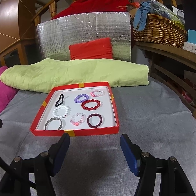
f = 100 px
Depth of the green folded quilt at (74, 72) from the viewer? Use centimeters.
I'd estimate 48.0 cm.
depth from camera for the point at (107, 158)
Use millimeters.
Its depth is about 192 mm.
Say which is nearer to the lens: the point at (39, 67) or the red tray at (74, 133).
the red tray at (74, 133)
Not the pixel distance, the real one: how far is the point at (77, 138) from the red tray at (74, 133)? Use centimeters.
~1.7 cm
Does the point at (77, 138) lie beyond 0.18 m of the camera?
Yes
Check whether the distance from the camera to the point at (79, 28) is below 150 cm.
Yes
